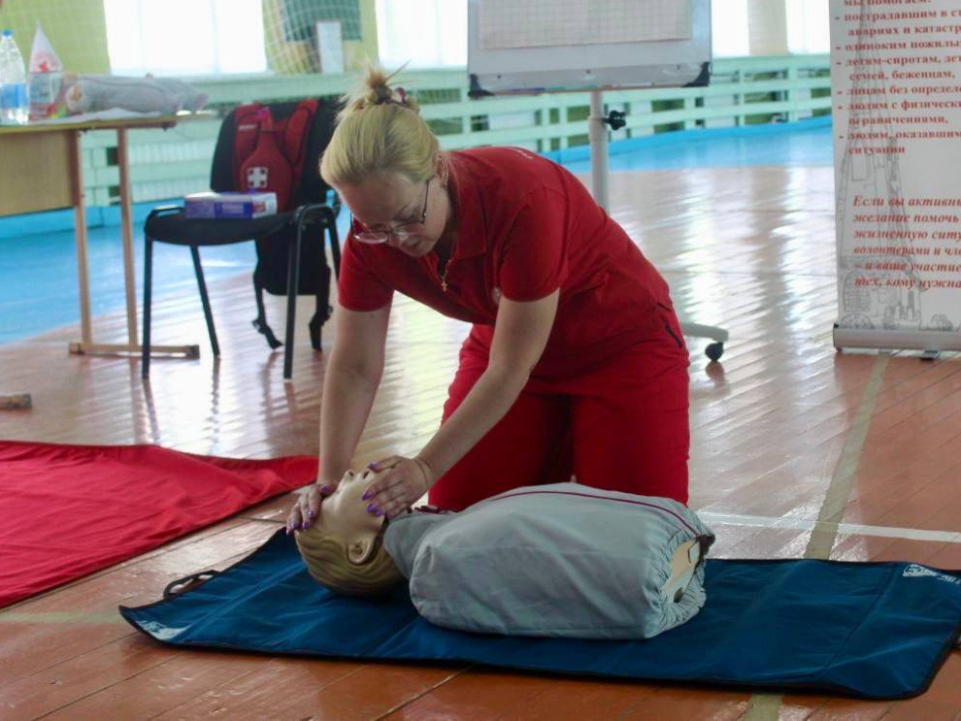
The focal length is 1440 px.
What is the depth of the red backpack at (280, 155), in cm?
473.8
